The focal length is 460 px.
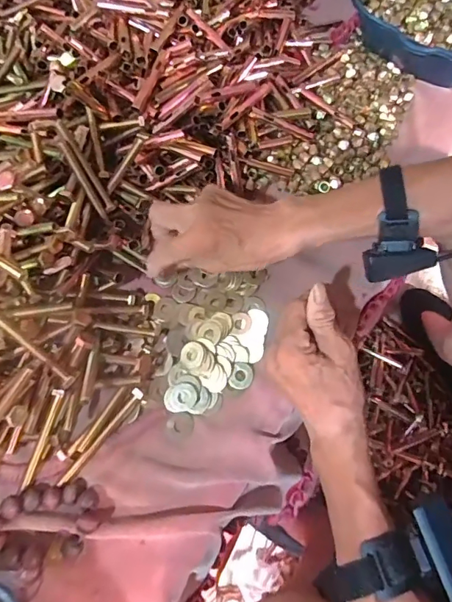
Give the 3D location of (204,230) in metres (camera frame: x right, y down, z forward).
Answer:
(-0.018, -0.069, 0.421)

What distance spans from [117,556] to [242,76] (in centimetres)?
48.5

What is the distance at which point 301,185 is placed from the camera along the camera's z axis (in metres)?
0.521

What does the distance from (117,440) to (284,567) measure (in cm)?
51.5

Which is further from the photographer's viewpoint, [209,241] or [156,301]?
[156,301]

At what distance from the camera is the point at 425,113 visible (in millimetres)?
536

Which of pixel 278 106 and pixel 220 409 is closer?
pixel 220 409

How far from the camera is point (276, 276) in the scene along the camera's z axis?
1.599 feet

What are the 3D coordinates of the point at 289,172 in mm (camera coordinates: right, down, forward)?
(75, -155, 521)

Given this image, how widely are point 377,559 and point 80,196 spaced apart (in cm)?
40.5

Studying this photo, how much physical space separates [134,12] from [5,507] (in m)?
0.521

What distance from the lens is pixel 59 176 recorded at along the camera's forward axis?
483 millimetres

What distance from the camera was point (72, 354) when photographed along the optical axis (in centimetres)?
45.9

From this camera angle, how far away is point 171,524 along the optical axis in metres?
0.444

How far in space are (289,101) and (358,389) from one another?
339 millimetres

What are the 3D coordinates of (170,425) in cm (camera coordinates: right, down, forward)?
(-4.9, 11.0, 46.5)

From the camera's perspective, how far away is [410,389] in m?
0.827

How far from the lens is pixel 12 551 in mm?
438

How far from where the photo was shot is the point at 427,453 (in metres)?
0.780

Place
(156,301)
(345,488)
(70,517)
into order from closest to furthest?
(345,488)
(70,517)
(156,301)

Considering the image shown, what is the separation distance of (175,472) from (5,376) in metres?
0.177

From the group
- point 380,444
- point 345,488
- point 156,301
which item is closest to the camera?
point 345,488
